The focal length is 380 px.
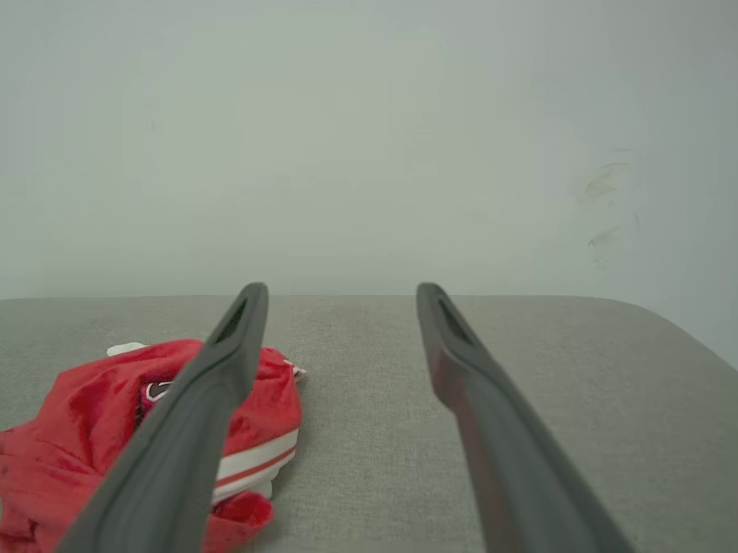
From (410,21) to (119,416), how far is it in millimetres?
596

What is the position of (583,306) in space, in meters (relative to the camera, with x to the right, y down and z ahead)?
(0.267, 0.038, 0.486)

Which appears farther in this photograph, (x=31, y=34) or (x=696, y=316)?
(x=696, y=316)

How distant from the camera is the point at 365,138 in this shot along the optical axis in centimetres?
59.9

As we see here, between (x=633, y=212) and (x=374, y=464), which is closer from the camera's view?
(x=374, y=464)

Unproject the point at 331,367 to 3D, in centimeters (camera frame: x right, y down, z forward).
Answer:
(-3.5, 8.5, 35.0)

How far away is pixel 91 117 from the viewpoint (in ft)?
1.965

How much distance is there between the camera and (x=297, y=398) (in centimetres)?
26.9

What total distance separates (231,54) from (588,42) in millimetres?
525

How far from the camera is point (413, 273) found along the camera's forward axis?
2.236ft

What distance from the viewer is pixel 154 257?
69.4cm

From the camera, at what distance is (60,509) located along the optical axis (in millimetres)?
178

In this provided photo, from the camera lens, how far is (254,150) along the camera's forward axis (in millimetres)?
611

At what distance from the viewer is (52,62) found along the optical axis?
56.6 centimetres

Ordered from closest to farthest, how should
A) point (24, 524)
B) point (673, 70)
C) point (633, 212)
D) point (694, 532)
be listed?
1. point (24, 524)
2. point (694, 532)
3. point (673, 70)
4. point (633, 212)

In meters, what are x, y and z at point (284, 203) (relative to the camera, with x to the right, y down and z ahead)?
(-0.147, -0.129, 0.643)

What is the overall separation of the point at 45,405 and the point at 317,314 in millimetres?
274

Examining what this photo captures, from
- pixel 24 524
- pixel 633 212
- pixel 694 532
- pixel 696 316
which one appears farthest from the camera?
pixel 696 316

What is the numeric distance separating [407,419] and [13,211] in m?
0.866

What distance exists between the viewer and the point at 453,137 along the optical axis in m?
0.594

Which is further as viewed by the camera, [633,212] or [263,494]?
[633,212]

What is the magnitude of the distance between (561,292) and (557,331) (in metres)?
0.300

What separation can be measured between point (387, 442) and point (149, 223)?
62.2 centimetres
